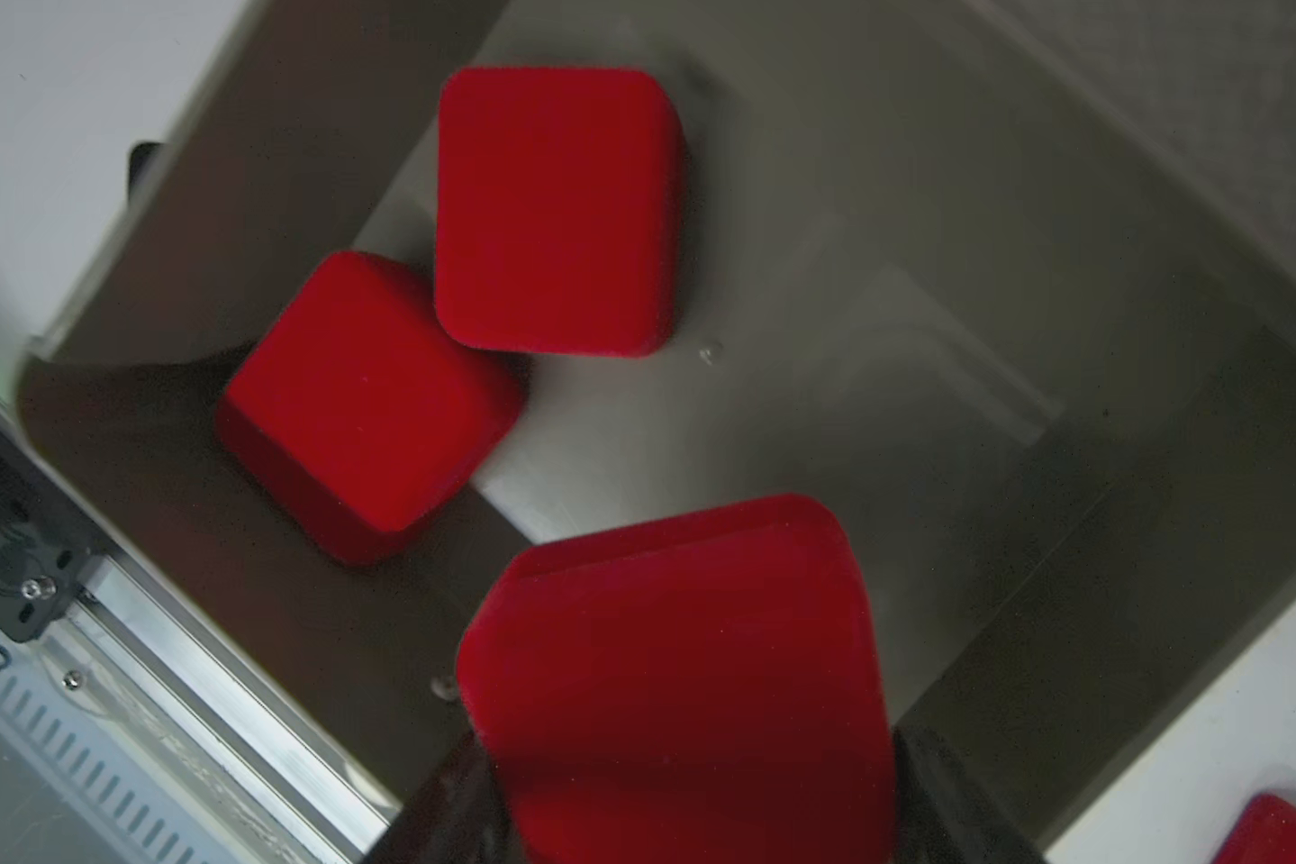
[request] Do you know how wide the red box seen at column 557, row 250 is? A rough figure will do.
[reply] Close to 0.05 metres.
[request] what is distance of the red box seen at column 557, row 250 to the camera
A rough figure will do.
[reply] Estimated at 0.14 metres.
